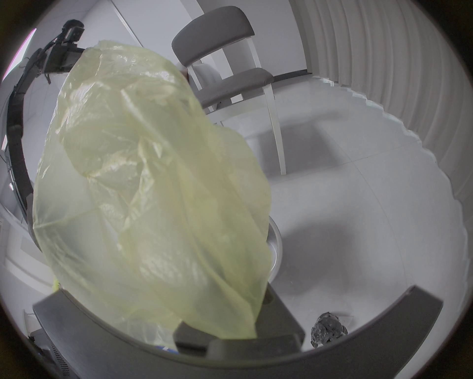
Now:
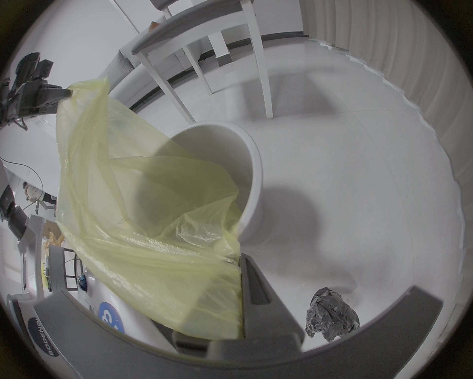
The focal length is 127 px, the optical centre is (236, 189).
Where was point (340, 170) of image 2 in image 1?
[341, 220]
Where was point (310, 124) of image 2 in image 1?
[317, 180]
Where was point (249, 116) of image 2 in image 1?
[267, 172]
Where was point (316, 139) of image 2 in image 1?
[322, 193]
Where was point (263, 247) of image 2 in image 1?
[280, 283]
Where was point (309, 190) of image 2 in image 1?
[315, 239]
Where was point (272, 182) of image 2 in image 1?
[287, 232]
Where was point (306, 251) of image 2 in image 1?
[312, 285]
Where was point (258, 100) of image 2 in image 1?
[273, 155]
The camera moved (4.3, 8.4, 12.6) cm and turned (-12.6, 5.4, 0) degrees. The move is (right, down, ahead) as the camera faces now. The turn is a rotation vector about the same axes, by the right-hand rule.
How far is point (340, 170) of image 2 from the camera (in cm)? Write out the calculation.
In image 1: (341, 220)
Lens distortion: too large to triangulate
Depth ≈ 31.8 cm
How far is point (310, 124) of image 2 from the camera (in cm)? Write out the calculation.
In image 1: (317, 180)
Lens distortion: too large to triangulate
Depth ≈ 40.4 cm
